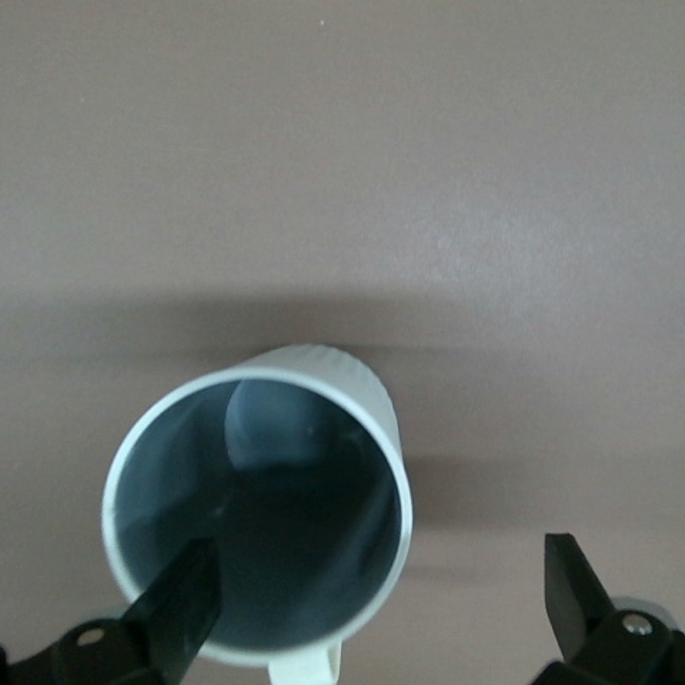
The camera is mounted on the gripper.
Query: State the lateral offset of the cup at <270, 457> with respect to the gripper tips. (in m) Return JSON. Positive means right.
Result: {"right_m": -0.052}
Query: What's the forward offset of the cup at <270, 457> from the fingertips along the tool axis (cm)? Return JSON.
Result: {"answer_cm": 7.5}
